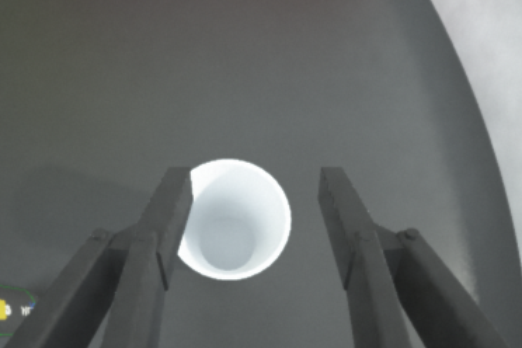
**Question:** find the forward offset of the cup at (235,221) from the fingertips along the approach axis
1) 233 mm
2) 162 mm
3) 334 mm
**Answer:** 2)

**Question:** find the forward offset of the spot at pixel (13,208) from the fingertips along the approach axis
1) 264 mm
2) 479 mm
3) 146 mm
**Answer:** 3)

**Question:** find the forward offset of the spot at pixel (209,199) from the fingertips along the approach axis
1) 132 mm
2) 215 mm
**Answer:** 1)

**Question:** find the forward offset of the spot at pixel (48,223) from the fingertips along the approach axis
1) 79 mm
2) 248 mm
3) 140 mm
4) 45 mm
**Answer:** 3)

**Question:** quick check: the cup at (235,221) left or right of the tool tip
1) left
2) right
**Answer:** 1)

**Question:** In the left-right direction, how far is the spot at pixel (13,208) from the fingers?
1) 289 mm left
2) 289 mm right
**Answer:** 1)

